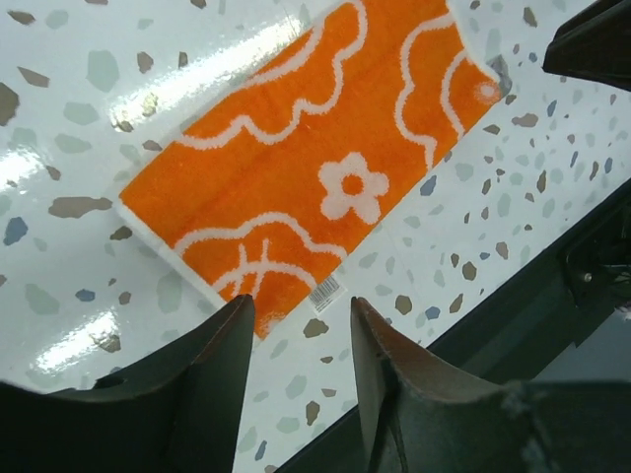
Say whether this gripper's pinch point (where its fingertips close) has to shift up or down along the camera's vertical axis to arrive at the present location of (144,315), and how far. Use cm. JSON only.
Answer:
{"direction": "down", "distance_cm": 2.3}

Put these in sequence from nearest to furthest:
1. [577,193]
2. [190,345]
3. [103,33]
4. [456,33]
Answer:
[190,345]
[103,33]
[456,33]
[577,193]

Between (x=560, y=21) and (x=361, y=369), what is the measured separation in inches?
14.70

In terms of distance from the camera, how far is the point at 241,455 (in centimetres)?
27.9

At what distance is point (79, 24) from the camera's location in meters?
0.199

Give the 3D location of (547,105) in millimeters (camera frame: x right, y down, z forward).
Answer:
(202, -119, 339)

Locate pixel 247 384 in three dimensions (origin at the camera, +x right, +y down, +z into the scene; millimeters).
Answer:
(-52, 103, 272)

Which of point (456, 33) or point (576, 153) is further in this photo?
point (576, 153)

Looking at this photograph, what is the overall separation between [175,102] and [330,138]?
9.5cm

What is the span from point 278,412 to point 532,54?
0.357m

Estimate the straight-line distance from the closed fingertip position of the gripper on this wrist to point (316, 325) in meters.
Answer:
0.142

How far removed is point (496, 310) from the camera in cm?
35.4

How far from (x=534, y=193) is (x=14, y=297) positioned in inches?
15.70

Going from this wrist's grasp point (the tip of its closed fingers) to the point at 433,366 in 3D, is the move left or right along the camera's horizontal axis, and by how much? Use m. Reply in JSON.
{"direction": "right", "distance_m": 0.032}

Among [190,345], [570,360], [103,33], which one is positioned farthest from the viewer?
[570,360]

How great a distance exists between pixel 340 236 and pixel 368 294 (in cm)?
7.0

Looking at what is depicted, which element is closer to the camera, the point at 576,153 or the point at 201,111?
the point at 201,111

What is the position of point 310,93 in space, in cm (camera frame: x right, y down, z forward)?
(-0.7, -8.9, 23.3)

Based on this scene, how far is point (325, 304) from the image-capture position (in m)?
0.285

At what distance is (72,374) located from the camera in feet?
0.741

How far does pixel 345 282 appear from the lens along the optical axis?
0.947 feet

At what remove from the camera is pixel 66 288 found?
21.7cm

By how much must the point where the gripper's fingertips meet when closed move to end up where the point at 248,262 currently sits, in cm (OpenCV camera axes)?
(-3.6, -1.1, 8.4)

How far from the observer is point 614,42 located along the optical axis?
0.169 m

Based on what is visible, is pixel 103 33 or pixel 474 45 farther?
pixel 474 45

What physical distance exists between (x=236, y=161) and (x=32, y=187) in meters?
0.109

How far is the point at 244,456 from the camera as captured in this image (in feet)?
0.918
